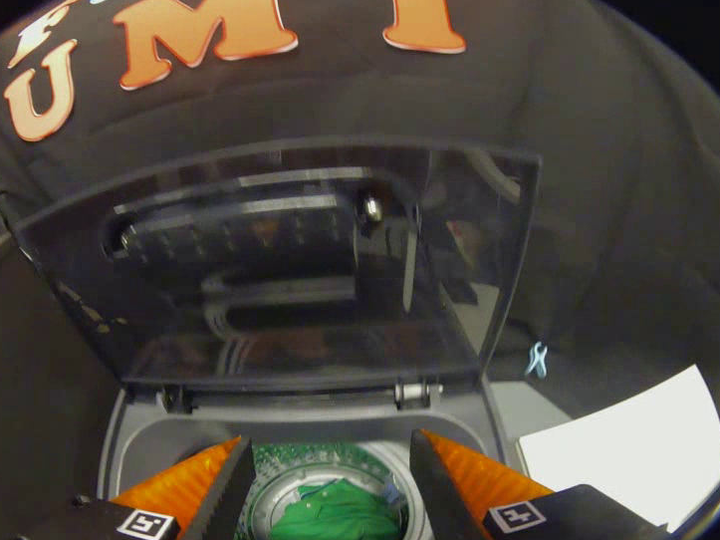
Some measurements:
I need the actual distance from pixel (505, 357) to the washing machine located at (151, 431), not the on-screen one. approximately 110.4 cm
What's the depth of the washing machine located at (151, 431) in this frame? approximately 24.1 cm
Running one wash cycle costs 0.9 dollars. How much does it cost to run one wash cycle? One wash cycle costs 0.9 dollars.
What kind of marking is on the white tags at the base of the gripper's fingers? They have black-and-white square patterns, like fiducial markers.
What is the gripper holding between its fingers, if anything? Nothing
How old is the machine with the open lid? The photo doesn't show the machine's age, so I can't tell.
